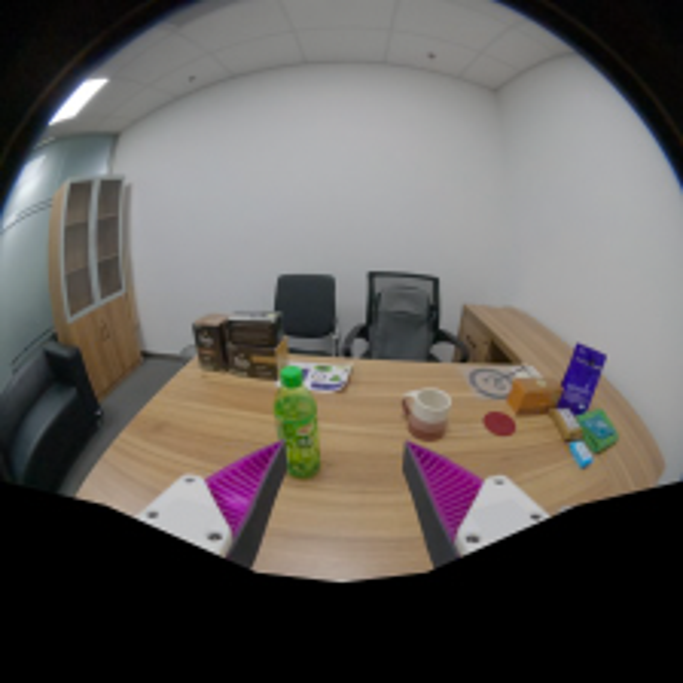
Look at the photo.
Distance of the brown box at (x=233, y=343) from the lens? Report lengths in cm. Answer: ~65.6 cm
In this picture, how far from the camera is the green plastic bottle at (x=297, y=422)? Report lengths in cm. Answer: ~35.5 cm
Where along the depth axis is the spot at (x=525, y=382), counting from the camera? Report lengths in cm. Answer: ~53.9 cm
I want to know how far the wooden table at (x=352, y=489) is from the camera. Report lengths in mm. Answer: ~389 mm
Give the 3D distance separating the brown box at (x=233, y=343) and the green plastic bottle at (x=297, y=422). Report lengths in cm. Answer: ~38.9 cm
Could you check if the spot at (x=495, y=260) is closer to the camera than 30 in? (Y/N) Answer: N
